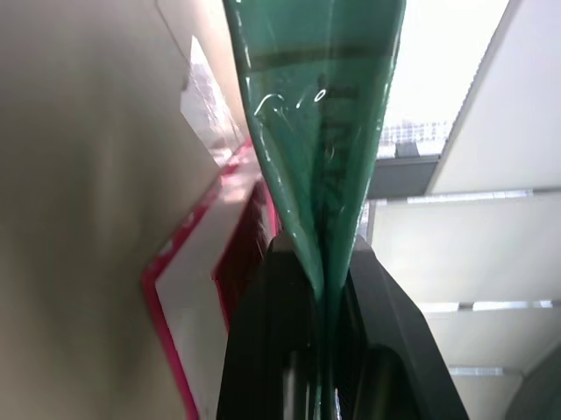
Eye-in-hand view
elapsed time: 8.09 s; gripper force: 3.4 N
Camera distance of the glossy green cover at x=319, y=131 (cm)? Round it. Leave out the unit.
7
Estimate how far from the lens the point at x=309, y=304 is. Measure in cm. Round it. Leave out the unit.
6
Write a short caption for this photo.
A black gripper holds a shiny green item above a pale surface.
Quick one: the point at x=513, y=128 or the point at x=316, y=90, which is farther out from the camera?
point at x=513, y=128
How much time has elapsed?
The elapsed time is 8.09 s.
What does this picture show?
A close view from a gripper with black fingers pinching a glossy green item, with a pink-edged white object and a clear plastic-looking piece on the surface beside it and white panels in the background.
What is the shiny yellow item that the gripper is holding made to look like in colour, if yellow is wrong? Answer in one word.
Green
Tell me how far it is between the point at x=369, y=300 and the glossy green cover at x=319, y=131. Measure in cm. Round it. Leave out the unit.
3
